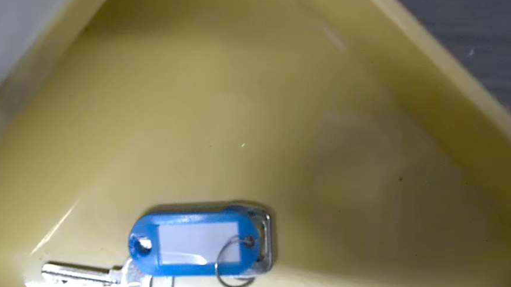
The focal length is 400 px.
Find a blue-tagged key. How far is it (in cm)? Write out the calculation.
Position in the image: (183, 243)
Opposite edges: (129, 240), (271, 240)
Span in the image = 271 - 129 = 142 px
Real span ≈ 5.4 cm
Depth = focal length × real span / span in the image = 400 × 5.4 / 142 = 15.2 cm
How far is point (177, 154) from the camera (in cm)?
15.1
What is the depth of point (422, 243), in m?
0.138
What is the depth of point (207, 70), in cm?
14.8
